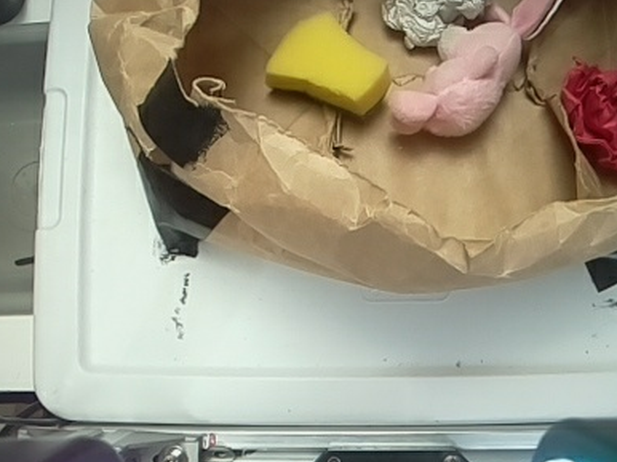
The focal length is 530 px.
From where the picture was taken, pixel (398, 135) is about 29.0 centimeters away.
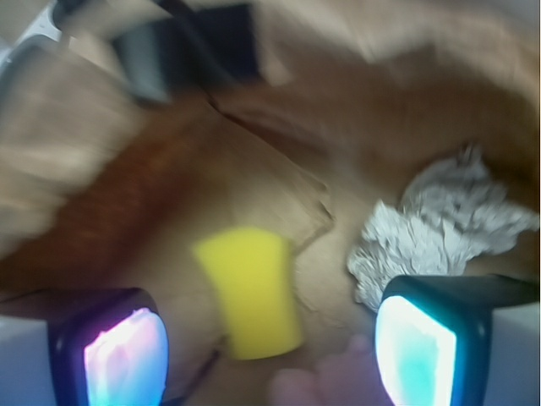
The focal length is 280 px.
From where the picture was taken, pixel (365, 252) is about 12.9 centimeters away.
